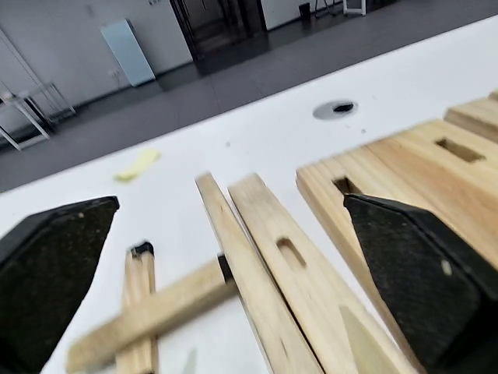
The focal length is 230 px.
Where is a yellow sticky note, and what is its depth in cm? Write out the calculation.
Pixel: (149, 156)
Edge pixels: (120, 181), (157, 150)
Span in the image = sqrt((157 - 120)^2 + (181 - 150)^2) = 48 px
Real span ≈ 9.1 cm
Distance from the camera = focal length * real span / span in the image = 230 * 9.1 / 48 = 43.6 cm
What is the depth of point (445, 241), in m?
0.055
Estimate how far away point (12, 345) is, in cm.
5.2
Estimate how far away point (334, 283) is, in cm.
15.1
